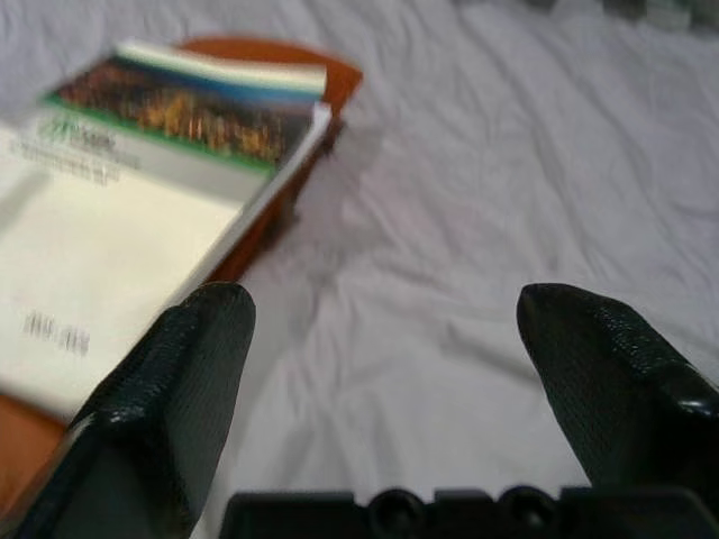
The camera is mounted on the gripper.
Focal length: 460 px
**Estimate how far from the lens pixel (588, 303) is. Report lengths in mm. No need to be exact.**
About 83 mm.

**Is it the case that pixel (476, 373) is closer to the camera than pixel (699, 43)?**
Yes.

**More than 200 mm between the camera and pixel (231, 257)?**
Yes.

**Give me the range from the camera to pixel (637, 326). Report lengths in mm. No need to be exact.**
About 75 mm.

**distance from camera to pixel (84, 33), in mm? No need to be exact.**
About 608 mm.

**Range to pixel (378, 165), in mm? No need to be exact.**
About 514 mm.

